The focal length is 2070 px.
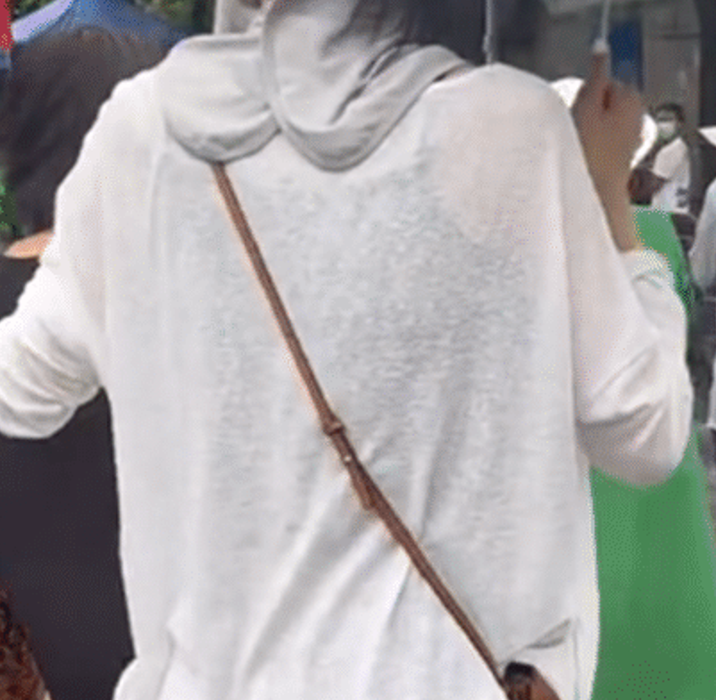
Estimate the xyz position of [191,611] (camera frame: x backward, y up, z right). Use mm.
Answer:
(-1778, -223, -141)

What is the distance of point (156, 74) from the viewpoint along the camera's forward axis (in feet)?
5.87

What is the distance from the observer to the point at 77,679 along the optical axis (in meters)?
2.31

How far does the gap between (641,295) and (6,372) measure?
0.59 meters

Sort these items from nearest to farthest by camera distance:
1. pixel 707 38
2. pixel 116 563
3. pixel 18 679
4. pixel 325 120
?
pixel 325 120, pixel 116 563, pixel 18 679, pixel 707 38

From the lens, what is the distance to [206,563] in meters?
1.76

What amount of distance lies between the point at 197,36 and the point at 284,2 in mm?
142

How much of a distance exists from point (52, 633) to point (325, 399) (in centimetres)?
74

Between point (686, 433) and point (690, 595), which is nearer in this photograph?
point (686, 433)

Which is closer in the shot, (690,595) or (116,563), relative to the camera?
(116,563)

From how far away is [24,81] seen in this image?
258cm

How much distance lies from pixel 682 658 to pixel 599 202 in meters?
3.16

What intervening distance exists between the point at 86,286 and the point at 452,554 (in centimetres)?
42

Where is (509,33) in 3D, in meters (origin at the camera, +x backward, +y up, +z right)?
(-2.96, 0.46, 0.22)

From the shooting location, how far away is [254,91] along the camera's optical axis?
1735 millimetres

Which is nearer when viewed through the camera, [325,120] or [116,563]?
[325,120]

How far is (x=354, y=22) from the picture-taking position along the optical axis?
1744mm

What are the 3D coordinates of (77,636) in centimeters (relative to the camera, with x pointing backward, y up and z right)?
(-231, -32, -31)

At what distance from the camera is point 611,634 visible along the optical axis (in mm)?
4794

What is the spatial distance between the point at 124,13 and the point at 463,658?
696 inches

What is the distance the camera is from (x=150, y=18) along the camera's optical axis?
19575 mm

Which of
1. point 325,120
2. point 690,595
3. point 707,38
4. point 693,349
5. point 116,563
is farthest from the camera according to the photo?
point 707,38

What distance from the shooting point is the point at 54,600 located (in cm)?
232
